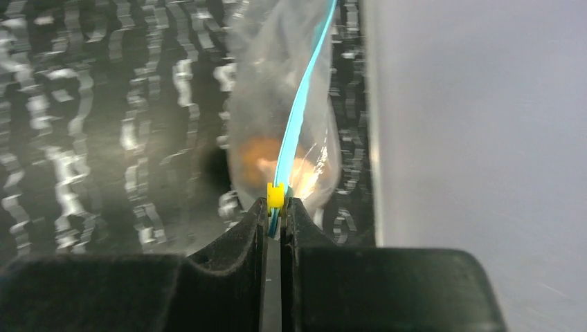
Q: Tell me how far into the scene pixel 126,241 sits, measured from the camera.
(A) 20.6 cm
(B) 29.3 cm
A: (B) 29.3 cm
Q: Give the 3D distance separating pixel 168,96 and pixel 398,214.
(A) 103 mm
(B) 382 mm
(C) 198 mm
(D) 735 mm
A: (B) 382 mm
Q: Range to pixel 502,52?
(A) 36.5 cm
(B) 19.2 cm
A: (A) 36.5 cm
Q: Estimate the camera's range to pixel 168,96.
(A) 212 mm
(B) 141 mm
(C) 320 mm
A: (C) 320 mm
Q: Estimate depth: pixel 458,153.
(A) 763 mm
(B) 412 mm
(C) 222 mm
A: (B) 412 mm
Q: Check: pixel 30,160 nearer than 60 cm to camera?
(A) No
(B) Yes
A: (B) Yes
